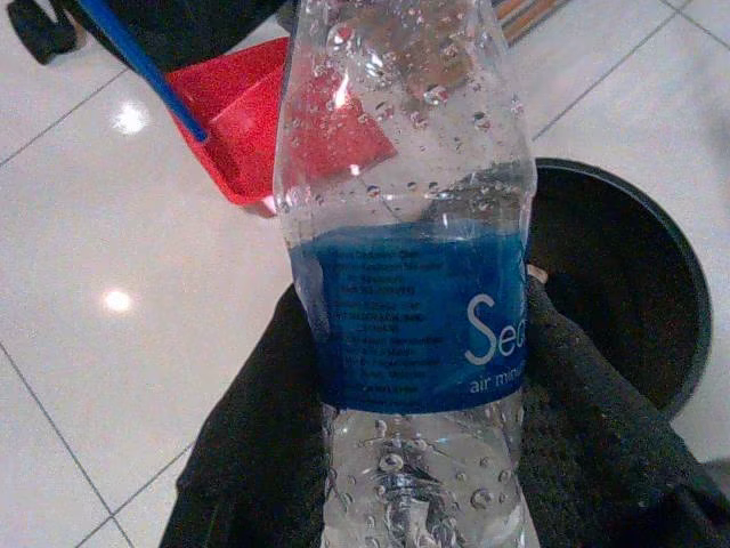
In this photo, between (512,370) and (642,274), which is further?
(642,274)

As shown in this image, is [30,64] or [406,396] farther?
[30,64]

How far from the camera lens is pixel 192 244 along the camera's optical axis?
0.672 m

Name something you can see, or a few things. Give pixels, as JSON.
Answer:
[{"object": "upright plastic water bottle", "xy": [406, 227]}]

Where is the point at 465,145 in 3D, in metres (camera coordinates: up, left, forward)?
(0.020, -0.016, 0.074)

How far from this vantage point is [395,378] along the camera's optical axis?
69 millimetres

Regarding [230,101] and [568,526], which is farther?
[230,101]

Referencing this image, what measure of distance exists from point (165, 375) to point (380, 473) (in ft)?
2.096

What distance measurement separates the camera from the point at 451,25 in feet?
0.244

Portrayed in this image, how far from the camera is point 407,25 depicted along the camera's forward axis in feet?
0.245

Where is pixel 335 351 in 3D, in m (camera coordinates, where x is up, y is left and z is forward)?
(-0.012, 0.005, 0.072)

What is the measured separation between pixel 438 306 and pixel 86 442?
2.373 feet

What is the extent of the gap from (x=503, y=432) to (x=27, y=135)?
911mm

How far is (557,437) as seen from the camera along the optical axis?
2.74 inches

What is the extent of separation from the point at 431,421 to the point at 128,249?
713 mm

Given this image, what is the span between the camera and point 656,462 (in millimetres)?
57

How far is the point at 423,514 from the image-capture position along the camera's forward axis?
0.077 metres

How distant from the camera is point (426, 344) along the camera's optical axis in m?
0.067
